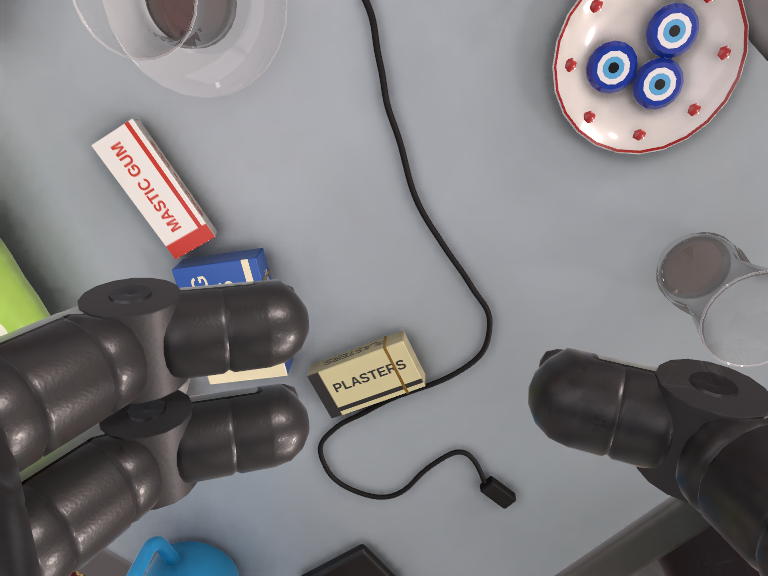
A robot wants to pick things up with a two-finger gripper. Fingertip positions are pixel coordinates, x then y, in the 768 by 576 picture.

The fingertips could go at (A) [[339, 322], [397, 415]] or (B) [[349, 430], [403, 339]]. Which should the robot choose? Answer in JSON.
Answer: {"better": "A", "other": "finger_hits_object"}

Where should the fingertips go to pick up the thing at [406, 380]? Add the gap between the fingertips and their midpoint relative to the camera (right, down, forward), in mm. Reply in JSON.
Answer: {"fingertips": [[348, 336], [385, 404]], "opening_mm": 63, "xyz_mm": [-12, 61, 423]}

